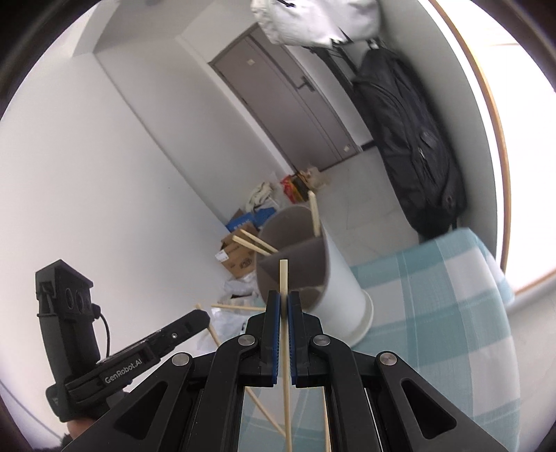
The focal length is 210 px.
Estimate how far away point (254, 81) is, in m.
1.970
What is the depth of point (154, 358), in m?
0.110
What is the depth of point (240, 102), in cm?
214.8
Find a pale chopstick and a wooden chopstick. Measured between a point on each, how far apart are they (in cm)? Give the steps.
Pale chopstick: at (253, 237), depth ≈ 28.9 cm
Wooden chopstick: at (236, 239), depth ≈ 28.5 cm
Offset across the image ≈ 2.3 cm
Depth offset = 28.9 − 28.5 = 0.4 cm
Distance = √(offset across the image² + depth offset²) = √(2.3² + 0.4²) = 2.3 cm
